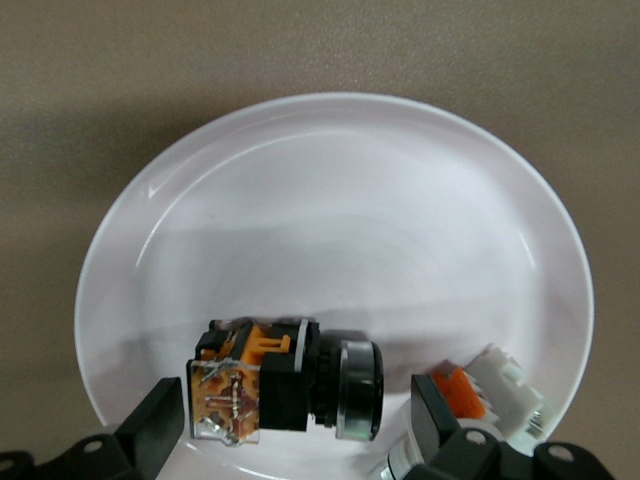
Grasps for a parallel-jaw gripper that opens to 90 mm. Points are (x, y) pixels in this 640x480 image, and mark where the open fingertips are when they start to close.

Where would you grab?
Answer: [[283, 278], [300, 433]]

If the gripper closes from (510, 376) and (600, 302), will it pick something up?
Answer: No

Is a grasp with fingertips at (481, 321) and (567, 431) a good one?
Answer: Yes

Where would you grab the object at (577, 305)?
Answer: [[480, 329], [628, 332]]

